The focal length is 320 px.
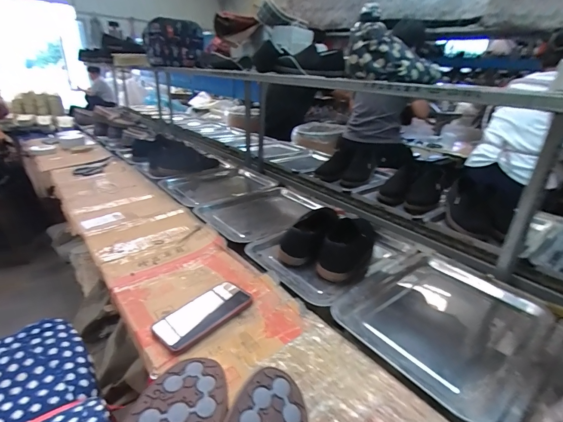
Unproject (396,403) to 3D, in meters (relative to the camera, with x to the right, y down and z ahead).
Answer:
(0.156, 0.261, 0.431)

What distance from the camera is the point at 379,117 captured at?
6.902 ft

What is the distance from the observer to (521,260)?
0.81m

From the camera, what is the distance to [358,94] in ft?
7.30

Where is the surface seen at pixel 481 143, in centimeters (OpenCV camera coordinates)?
(107.5, -36.2, 171.7)

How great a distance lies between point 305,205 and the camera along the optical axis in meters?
1.12

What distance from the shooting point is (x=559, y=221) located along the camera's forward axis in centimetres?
107.6

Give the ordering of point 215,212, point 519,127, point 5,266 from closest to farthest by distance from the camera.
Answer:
point 215,212
point 519,127
point 5,266

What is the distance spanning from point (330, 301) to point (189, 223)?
0.47m

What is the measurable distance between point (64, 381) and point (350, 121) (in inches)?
84.73

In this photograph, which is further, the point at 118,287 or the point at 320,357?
the point at 118,287

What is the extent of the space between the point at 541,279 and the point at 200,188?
1098 mm

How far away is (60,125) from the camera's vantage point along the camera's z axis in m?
2.27

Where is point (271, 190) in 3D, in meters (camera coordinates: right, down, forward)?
(-0.036, -0.074, 1.158)

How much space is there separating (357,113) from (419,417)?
6.808ft

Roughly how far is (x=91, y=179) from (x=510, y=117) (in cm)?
196.7

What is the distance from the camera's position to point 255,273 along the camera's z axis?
0.67m

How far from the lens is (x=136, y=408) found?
0.33 meters

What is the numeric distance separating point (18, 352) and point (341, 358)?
57.1cm

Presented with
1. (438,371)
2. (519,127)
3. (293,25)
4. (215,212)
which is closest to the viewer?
(438,371)

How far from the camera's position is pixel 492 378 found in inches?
18.56

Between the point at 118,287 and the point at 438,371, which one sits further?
the point at 118,287

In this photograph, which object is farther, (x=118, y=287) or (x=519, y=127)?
(x=519, y=127)
